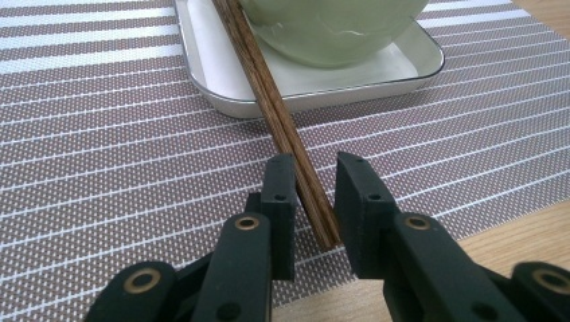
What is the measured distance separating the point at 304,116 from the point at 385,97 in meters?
0.053

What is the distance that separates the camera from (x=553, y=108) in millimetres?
191

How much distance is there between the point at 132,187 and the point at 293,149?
2.99 inches

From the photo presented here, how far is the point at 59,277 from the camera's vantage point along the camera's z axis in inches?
4.10

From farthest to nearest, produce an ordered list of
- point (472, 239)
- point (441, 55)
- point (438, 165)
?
point (441, 55), point (438, 165), point (472, 239)

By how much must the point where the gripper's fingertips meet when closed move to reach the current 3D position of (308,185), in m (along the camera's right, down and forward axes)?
(-0.002, 0.001, -0.020)

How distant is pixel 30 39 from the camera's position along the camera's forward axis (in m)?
0.173

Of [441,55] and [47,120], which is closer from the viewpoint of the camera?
[47,120]

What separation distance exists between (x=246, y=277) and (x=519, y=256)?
134 millimetres

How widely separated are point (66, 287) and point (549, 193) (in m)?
0.221

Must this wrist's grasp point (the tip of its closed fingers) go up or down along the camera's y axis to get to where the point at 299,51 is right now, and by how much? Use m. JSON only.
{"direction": "up", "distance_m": 0.069}

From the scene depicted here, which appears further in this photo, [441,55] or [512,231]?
[441,55]

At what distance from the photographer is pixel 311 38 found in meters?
0.150

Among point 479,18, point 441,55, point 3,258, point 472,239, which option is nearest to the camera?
point 3,258

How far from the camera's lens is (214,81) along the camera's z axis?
167mm

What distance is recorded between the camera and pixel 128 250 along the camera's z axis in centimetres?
11.2

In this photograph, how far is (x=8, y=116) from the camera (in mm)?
140

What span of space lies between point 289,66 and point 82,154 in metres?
0.119

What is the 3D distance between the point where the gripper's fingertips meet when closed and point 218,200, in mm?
43

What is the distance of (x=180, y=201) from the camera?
12.5 cm

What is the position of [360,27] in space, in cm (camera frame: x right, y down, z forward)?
(3.7, -6.5, 14.1)

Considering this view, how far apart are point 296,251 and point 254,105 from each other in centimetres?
6.6

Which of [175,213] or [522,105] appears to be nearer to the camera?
[175,213]

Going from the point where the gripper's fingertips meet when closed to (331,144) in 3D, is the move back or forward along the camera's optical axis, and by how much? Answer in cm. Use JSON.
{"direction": "forward", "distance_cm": 3.8}

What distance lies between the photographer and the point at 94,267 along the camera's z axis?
0.107 meters

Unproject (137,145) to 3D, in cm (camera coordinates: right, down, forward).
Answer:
(-7.1, -0.7, 13.9)

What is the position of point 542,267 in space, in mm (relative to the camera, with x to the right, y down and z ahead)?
(52, 22, 59)
